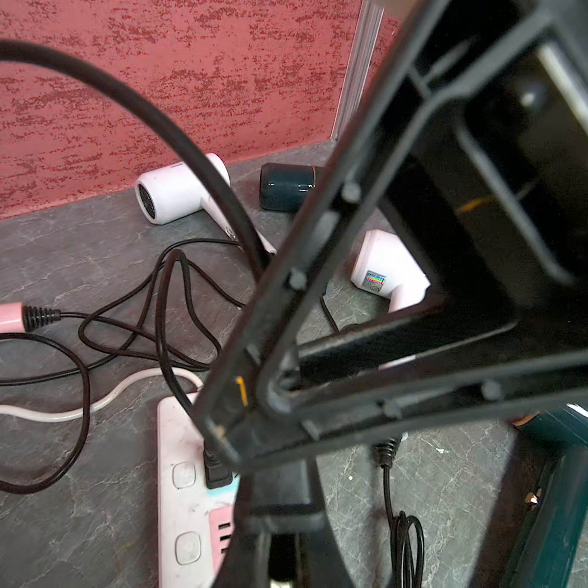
Only counting the approach direction, the power strip at pixel (194, 509) is forward of the fingertip plane by 0.077 m.
Compared with the jaws, the power strip at pixel (194, 509) is off to the left.
